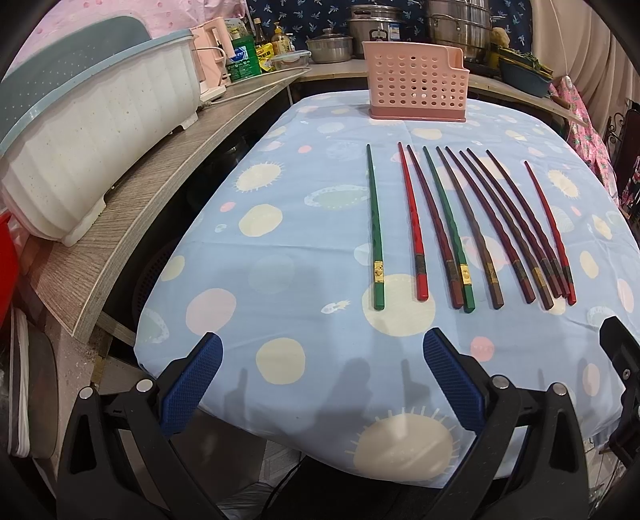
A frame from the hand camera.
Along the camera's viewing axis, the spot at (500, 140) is 298mm out.
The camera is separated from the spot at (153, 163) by 274mm.
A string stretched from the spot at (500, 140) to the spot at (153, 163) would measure 548mm.
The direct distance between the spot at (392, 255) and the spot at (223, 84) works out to 737mm.
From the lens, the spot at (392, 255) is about 198mm away.
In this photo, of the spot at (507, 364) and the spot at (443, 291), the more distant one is the spot at (443, 291).
